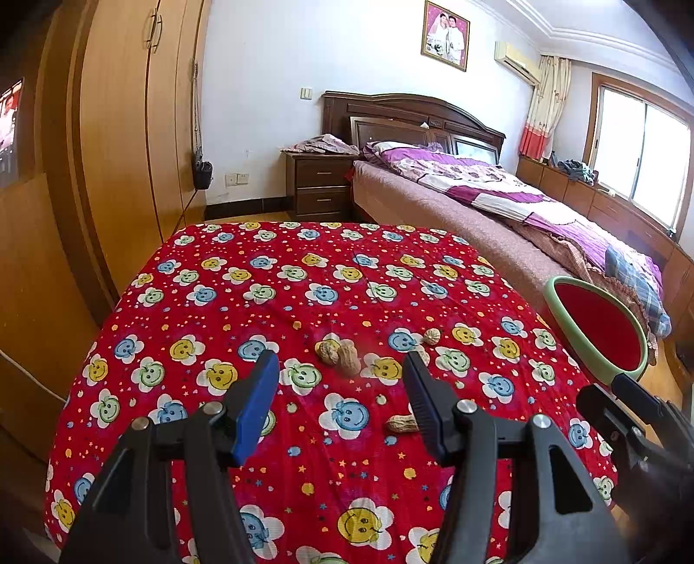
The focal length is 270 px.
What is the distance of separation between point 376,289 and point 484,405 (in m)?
0.19

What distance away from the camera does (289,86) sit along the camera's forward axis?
1486 millimetres

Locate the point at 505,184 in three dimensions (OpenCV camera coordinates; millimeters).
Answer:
(1199, -762, 1615)

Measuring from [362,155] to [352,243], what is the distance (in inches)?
63.11

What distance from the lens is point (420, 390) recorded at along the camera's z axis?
0.09 m

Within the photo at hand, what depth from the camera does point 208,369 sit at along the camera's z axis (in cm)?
20.5

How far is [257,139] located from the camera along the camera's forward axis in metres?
1.65

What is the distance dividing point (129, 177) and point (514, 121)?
3.57m

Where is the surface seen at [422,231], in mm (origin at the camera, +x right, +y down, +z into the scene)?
(151, -107, 492)

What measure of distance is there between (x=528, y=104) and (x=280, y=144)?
10.090 feet

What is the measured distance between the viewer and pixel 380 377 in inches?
8.54

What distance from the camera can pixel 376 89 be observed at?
5.572 feet

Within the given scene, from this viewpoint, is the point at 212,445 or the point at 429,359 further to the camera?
the point at 429,359

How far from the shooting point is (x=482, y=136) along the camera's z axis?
7.255 feet

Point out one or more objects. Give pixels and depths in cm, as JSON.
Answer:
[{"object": "single small shell", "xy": [432, 336], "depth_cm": 25.1}]

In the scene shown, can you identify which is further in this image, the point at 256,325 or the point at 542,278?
the point at 542,278

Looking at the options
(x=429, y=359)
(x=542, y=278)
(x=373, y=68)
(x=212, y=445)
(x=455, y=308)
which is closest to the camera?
(x=212, y=445)

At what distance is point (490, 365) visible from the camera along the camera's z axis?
0.756ft
